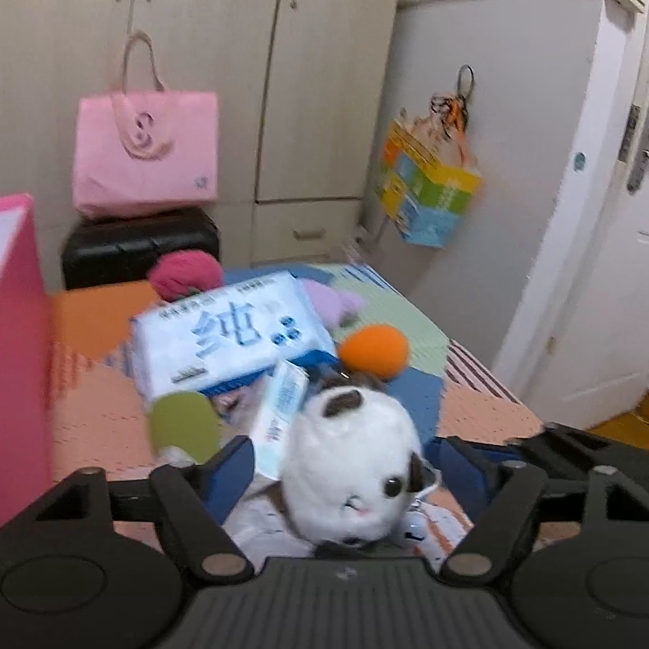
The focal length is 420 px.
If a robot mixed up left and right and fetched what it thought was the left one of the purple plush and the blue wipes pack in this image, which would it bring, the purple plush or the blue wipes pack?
The purple plush
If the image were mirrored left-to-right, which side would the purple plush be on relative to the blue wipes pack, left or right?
Left
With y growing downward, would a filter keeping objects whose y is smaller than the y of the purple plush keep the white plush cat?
No
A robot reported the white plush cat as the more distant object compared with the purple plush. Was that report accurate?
No
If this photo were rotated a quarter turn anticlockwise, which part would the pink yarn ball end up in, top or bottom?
Bottom
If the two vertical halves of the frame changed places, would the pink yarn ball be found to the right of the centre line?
Yes
